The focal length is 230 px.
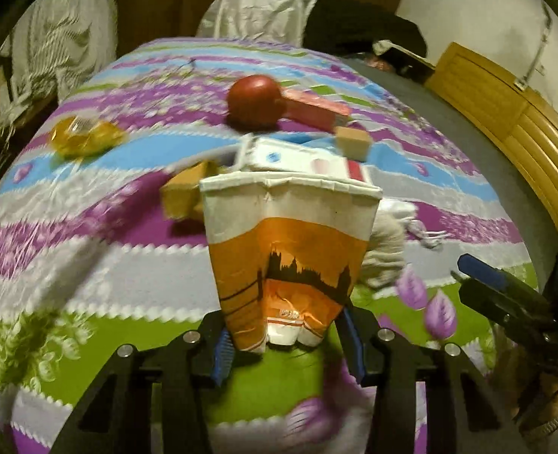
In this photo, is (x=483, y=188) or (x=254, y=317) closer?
(x=254, y=317)

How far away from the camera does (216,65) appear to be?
1.460ft

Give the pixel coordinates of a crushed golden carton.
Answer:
[182, 194]

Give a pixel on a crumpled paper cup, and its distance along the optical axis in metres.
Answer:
(287,244), 0.085 metres

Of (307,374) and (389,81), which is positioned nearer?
(307,374)

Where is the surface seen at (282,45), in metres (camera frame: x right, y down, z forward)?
(0.003, -0.820, 0.811)

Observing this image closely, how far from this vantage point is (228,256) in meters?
0.07

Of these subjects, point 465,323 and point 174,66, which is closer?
point 465,323

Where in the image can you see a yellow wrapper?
(84,138)

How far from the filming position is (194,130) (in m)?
0.24

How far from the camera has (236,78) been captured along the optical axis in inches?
15.54

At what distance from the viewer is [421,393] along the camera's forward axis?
97mm

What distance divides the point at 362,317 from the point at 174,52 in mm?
805

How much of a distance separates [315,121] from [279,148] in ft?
0.46

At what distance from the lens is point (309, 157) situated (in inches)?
8.68

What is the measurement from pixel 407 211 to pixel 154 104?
356 mm

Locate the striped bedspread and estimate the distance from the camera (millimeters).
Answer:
(99, 274), 114 millimeters

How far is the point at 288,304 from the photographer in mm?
98

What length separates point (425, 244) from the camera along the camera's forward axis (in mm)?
192

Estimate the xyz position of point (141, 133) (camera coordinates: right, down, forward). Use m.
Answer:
(-0.163, -0.111, 0.222)

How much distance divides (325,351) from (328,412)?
37mm
